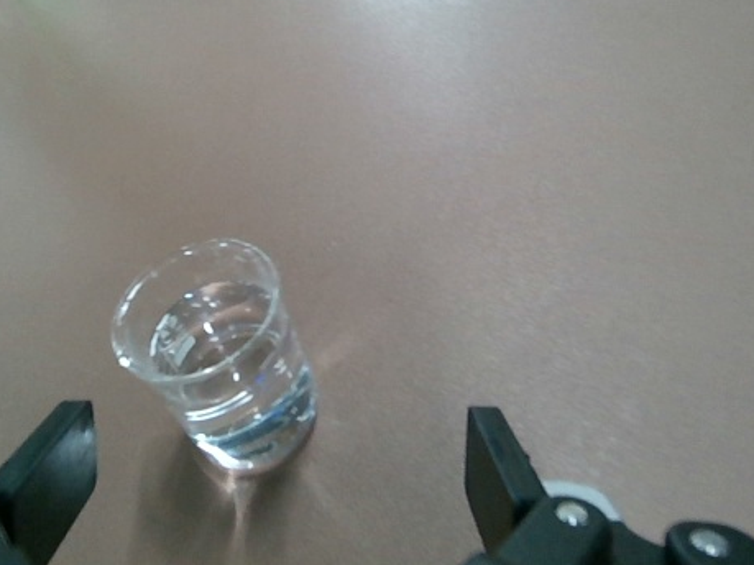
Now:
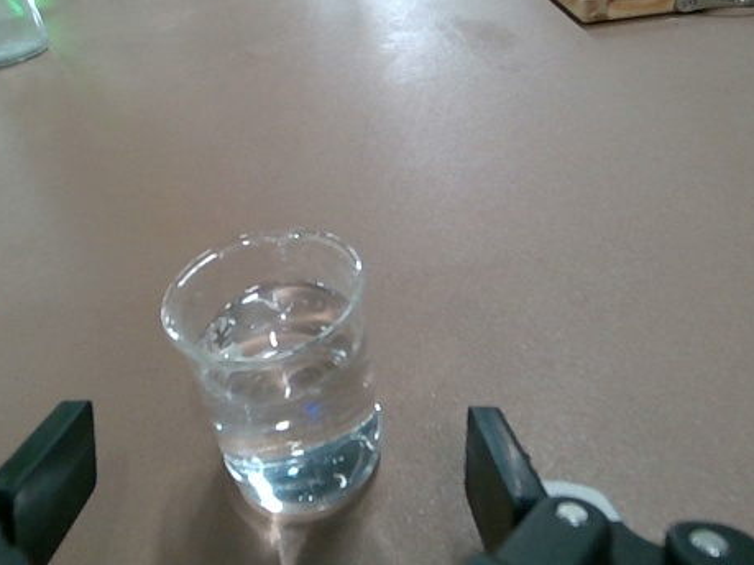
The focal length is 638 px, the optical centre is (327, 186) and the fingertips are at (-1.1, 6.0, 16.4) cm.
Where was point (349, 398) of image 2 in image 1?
[283, 378]
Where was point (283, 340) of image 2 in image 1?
[221, 328]
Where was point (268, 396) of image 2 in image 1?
[211, 390]
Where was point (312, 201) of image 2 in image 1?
[271, 162]
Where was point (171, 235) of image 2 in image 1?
[140, 205]
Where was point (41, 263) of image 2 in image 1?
[20, 240]
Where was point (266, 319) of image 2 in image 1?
[206, 313]
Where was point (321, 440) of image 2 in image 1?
[261, 415]
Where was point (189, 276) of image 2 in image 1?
[132, 298]
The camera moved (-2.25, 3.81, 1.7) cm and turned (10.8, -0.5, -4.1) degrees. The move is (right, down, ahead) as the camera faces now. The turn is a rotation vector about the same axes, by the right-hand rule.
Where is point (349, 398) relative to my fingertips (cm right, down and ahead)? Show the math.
Match in image 1: (283, 378)
Lens distortion: small
Corrected for the turn = (283, 378) rotated by (-10.8, 0.5, 4.1) degrees = (266, 515)
Disparity in y = 515 - 398 = 117 px
Pixels from centre = 515 - 186 = 329 px
Depth = (focal length × move down - pixels from centre × move ahead) / disparity = (638 × 3.81 - 329 × 1.7) / 117 = (2430.78 - 559.3) / 117 = 1871.48 / 117 = 16.0 cm
Right of the camera = (x - centre x) × depth / focal length = (349 - 327) × 16.0 / 638 = 0.6 cm
Down from the camera = (y - centre y) × depth / focal length = (398 - 186) × 16.0 / 638 = 5.3 cm
From the fingertips = (right, down, depth) - fingertips = (0.6, 5.3, 16.0) - (-1.1, 6.0, 16.4) = (1.7, -0.7, -0.4) cm
Between the fingers? yes
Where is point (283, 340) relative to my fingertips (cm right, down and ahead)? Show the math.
Match in image 1: (221, 328)
Lens distortion: small
Corrected for the turn = (221, 328) rotated by (-10.8, 0.5, 4.1) degrees = (205, 452)
Disparity in y = 452 - 340 = 112 px
Pixels from centre = 452 - 186 = 266 px
Depth = (focal length × move down - pixels from centre × move ahead) / disparity = (638 × 3.81 - 266 × 1.7) / 112 = (2430.78 - 452.2) / 112 = 1978.58 / 112 = 17.7 cm
Right of the camera = (x - centre x) × depth / focal length = (283 - 327) × 17.7 / 638 = -1.2 cm
Down from the camera = (y - centre y) × depth / focal length = (340 - 186) × 17.7 / 638 = 4.3 cm
From the fingertips = (right, down, depth) - fingertips = (-1.2, 4.3, 17.7) - (-1.1, 6.0, 16.4) = (-0.1, -1.7, 1.3) cm
Between the fingers? no
